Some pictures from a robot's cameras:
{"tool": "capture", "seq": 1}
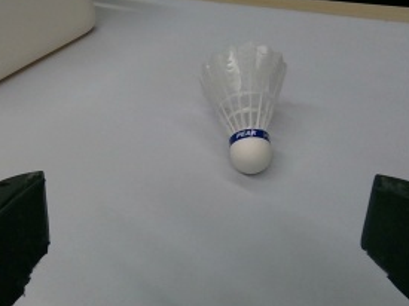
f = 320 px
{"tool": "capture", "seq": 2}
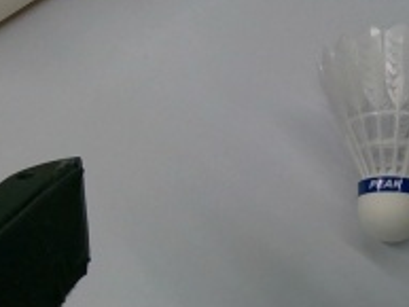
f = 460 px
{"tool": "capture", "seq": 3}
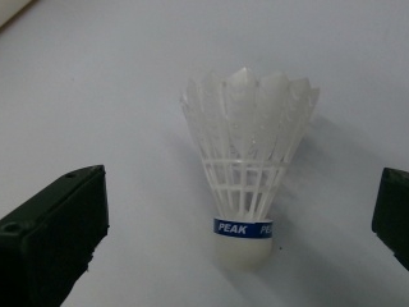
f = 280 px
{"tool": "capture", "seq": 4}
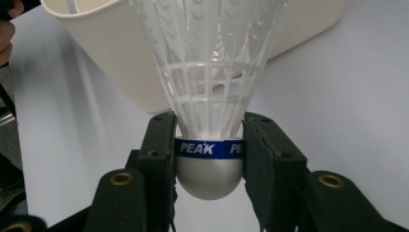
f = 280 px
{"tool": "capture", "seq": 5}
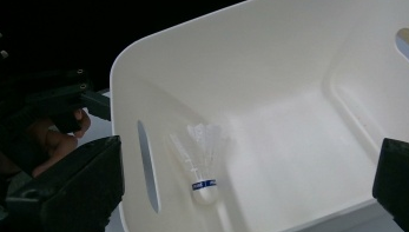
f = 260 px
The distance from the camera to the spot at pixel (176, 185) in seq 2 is 22.1 cm.
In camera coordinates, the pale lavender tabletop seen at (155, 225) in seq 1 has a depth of 18.5 cm.
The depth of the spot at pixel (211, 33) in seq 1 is 35.9 cm.
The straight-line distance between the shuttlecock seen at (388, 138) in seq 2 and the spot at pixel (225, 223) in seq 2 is 7.8 cm.
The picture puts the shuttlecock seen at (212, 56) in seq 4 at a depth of 7.0 cm.
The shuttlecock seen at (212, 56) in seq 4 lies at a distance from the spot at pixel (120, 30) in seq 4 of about 12.7 cm.
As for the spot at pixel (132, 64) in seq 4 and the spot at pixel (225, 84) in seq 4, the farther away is the spot at pixel (132, 64) in seq 4.
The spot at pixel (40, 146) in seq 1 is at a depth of 24.8 cm.
